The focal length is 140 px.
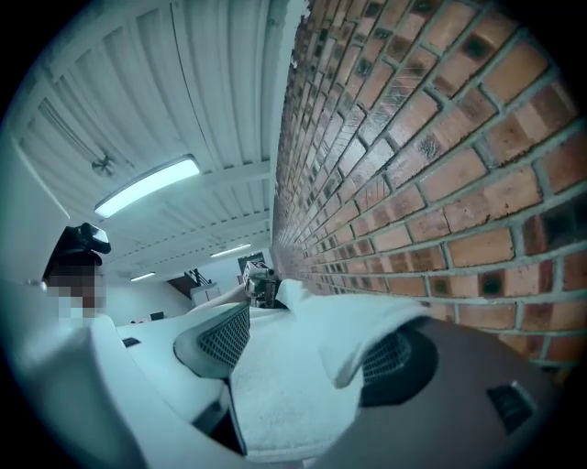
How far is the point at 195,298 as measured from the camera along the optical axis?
4413mm

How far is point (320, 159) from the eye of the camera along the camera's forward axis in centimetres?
48.3

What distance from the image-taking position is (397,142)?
20.2 centimetres

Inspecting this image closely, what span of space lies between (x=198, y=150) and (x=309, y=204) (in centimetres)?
128.7

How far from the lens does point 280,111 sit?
0.677 meters

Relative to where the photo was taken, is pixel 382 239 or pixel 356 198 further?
pixel 356 198

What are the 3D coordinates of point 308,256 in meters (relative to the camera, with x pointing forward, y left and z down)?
(0.980, -0.090, 0.140)

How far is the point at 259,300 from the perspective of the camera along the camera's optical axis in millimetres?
369

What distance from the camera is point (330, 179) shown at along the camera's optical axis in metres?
0.465

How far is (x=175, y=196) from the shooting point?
4.227ft

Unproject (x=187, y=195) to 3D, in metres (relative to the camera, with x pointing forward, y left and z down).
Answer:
(1.349, 1.269, -0.481)

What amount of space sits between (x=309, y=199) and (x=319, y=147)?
26.9 centimetres

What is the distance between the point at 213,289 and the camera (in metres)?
4.613

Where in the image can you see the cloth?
(274, 393)

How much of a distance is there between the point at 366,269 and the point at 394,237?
164mm

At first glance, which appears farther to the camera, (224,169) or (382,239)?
(224,169)

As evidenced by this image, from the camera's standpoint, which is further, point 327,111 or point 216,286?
point 216,286

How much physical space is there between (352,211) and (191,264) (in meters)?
4.744
